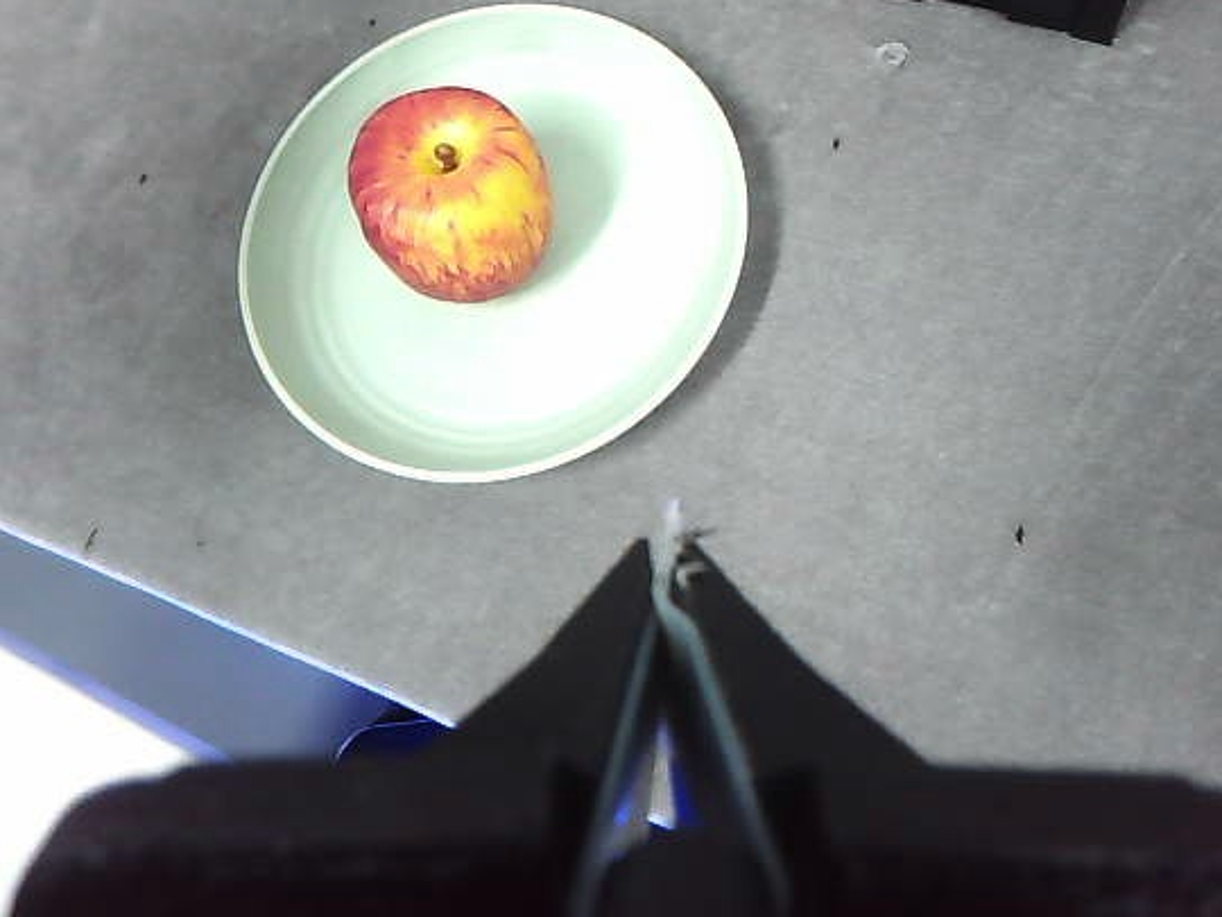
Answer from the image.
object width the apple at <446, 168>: 66 millimetres
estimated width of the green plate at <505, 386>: 195 millimetres
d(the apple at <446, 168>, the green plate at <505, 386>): 83 millimetres
